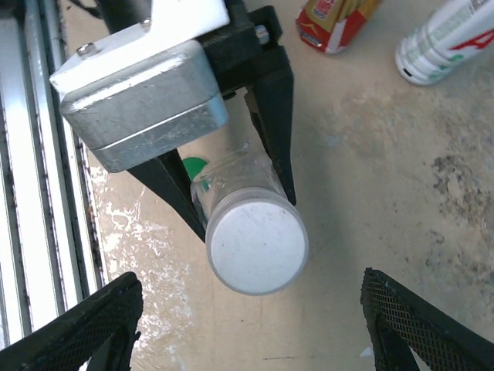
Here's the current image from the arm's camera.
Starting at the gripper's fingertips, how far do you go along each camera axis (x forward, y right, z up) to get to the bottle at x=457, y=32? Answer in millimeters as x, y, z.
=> (189, 198, 176)
